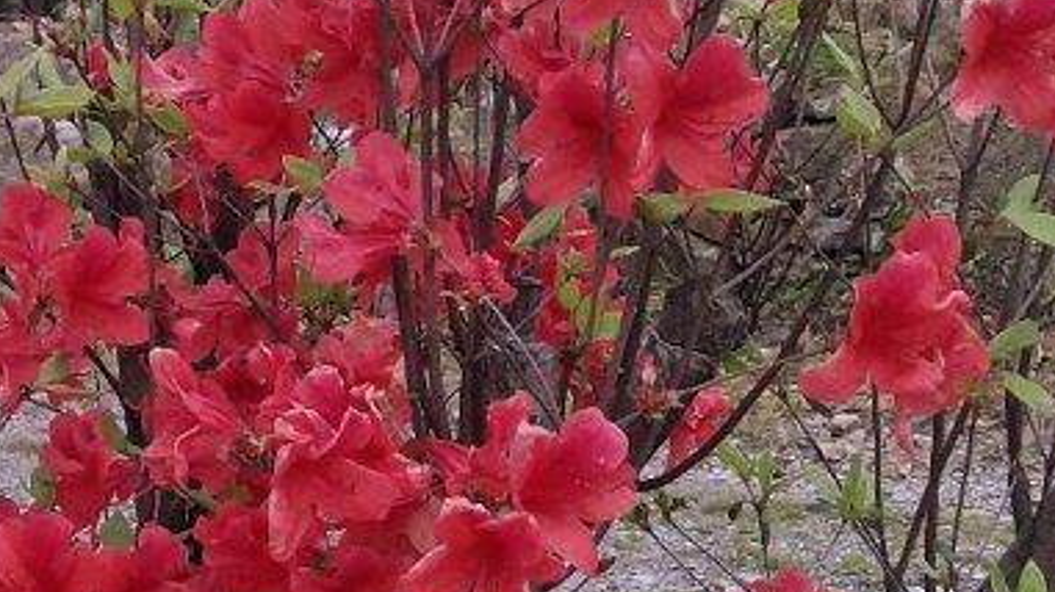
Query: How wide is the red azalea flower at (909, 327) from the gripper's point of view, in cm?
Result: 5.5
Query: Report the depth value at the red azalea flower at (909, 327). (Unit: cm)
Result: 72.9
